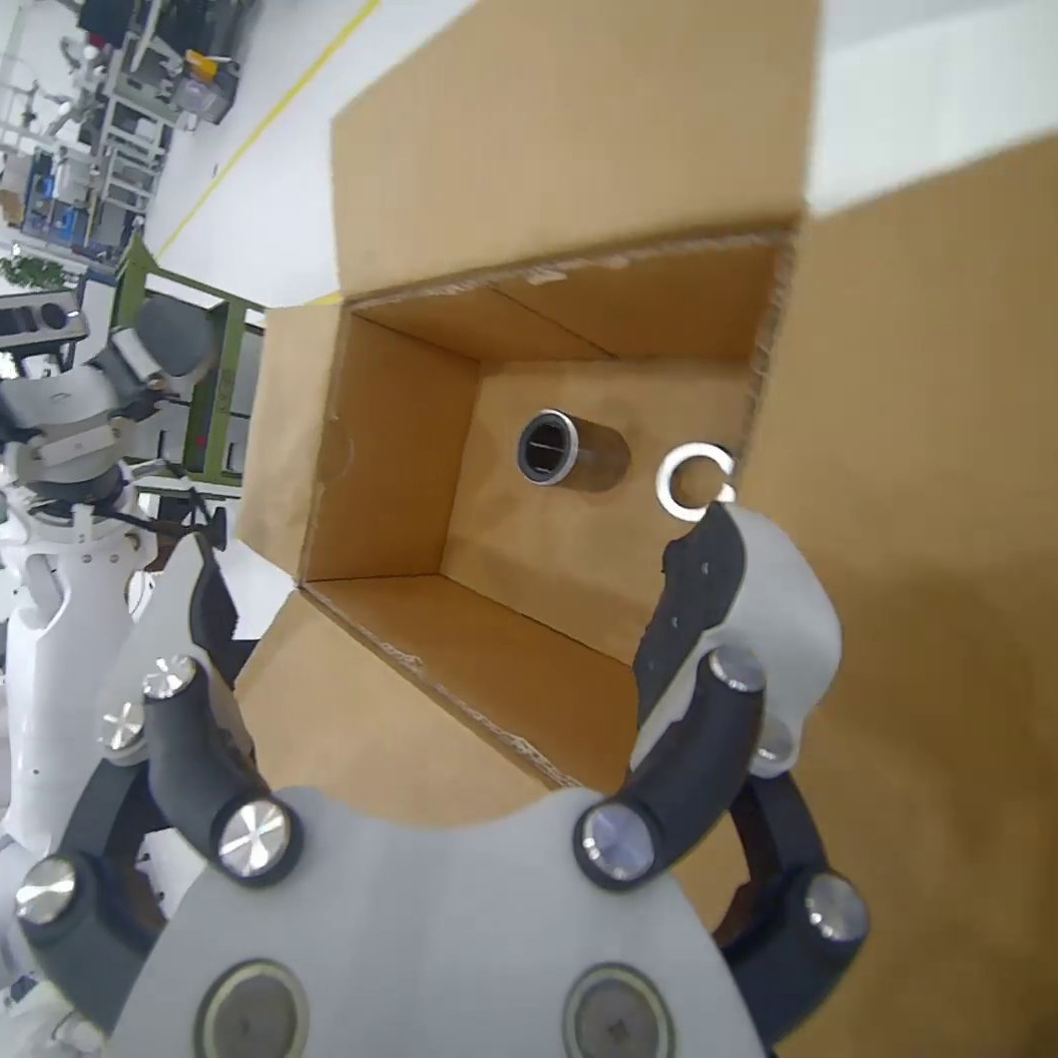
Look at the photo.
(1) Grasp planning: width of the hollow metal cylinder @ x=558, y=450 in mm? Leave out the unit.
Solution: 47
(2) From the image, estimate how long the hollow metal cylinder @ x=558, y=450 really is. (Unit: mm) Leave out the unit.
Solution: 84
(3) Find which of the brown cardboard box @ x=567, y=199 and the hollow metal cylinder @ x=558, y=450 lies farther from the camera.
Solution: hollow metal cylinder
